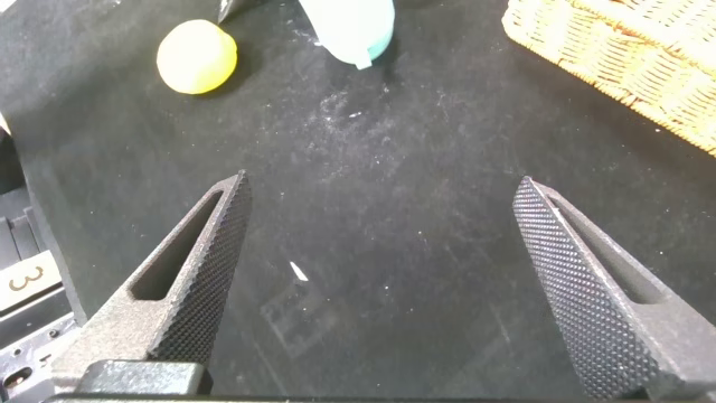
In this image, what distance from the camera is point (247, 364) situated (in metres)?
0.288

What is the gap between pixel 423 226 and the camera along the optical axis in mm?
285

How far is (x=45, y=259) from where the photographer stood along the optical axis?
0.426m

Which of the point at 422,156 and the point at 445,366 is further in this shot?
the point at 422,156

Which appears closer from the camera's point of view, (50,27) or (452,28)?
(452,28)

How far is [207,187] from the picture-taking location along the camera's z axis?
35.5 cm

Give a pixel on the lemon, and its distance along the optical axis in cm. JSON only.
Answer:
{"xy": [197, 56], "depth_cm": 36.2}

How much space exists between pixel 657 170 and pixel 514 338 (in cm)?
15.4

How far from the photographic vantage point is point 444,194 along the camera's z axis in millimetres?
288

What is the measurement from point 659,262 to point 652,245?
11 millimetres

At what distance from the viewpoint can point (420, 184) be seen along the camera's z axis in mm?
297

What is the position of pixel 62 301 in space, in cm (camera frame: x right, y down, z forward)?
(-33.1, 10.9, 40.5)

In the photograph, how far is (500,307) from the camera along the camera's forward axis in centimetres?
25.0

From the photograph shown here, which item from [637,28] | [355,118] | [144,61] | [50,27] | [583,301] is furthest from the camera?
[50,27]

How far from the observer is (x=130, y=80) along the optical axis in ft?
1.448

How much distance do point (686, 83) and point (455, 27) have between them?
181 mm

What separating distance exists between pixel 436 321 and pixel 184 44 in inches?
13.86

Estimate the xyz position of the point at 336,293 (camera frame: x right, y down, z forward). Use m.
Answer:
(-0.015, 0.070, 0.286)
